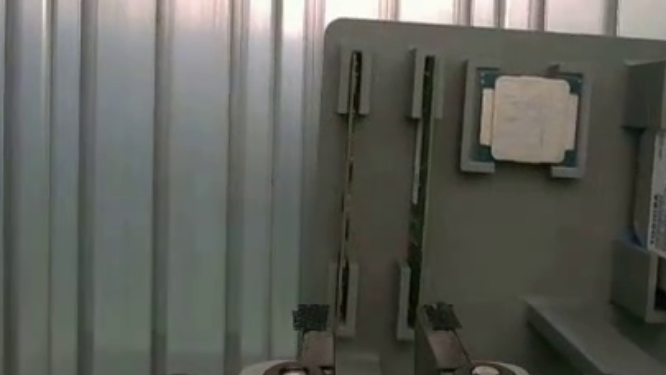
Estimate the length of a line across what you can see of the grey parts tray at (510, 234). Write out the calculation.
Physical size ~ 16.6 cm
Edges: (317, 199), (626, 223)
Size in the image = sqrt((626 - 317)**2 + (223 - 199)**2) = 310 px
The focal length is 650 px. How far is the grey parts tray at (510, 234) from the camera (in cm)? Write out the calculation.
Depth = focal length * physical size / size in the image = 650 * 16.6 / 310 = 34.8 cm
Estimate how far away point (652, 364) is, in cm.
25.5
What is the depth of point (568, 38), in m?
0.342
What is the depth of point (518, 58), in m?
0.339
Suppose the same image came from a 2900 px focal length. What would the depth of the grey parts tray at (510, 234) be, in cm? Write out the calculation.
Depth = focal length * physical size / size in the image = 2900 * 16.6 / 310 = 155.3 cm
